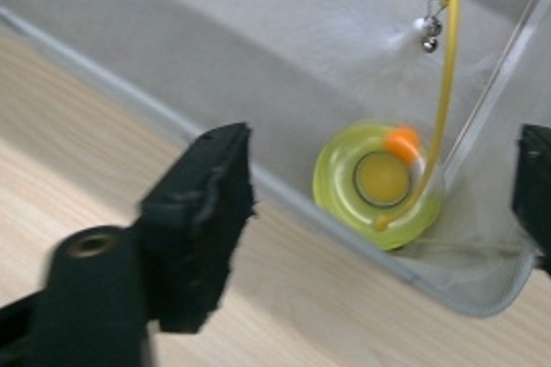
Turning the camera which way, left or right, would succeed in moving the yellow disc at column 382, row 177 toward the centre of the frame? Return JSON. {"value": "right"}
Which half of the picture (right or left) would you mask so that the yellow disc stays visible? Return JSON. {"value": "left"}
